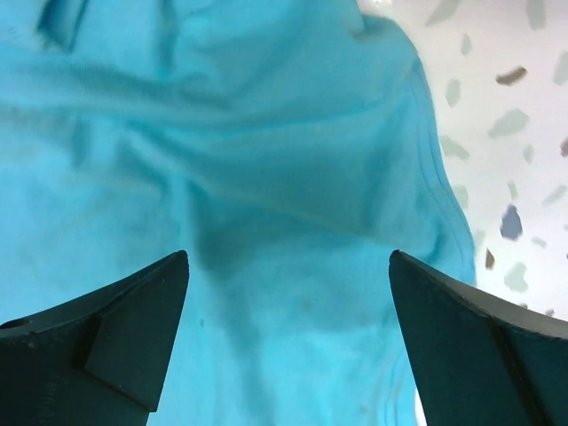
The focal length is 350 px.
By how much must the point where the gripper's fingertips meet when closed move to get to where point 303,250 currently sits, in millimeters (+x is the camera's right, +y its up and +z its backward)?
(7, 2, -28)

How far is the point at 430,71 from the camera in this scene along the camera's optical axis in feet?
0.504

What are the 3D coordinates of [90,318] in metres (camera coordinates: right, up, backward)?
(-0.045, -0.022, -0.078)

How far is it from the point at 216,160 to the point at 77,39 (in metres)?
0.068

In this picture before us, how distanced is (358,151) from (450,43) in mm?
60

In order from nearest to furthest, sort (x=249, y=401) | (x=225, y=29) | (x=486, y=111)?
(x=225, y=29) < (x=486, y=111) < (x=249, y=401)

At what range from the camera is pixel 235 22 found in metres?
0.135

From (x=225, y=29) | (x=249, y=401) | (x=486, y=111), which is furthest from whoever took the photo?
(x=249, y=401)

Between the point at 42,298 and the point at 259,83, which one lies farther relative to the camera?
the point at 42,298

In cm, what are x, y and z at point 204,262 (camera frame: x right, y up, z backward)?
(-4.3, -2.2, -17.3)

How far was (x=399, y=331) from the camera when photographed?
204mm

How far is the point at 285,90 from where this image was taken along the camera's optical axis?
0.486 feet

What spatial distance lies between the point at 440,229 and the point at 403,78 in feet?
0.261

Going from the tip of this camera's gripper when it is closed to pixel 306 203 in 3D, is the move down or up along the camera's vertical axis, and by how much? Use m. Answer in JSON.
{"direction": "up", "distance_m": 0.025}

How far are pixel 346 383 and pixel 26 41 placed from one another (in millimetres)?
231

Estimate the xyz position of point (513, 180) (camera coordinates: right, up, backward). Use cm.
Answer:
(11.5, 2.0, -17.9)

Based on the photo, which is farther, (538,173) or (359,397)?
(359,397)

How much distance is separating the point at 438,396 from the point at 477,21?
149mm

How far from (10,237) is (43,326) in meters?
0.116

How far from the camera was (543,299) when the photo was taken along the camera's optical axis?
0.214 meters

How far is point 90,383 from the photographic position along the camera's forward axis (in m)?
0.077

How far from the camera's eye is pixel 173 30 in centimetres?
13.4

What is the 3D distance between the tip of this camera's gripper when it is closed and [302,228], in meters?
0.028

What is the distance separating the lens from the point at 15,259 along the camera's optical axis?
16.1 cm

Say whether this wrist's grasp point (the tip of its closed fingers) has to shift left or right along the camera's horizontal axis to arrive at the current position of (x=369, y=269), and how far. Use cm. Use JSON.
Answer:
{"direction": "right", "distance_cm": 4.3}

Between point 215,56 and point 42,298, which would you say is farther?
point 42,298

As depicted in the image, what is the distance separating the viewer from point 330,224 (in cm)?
17.5
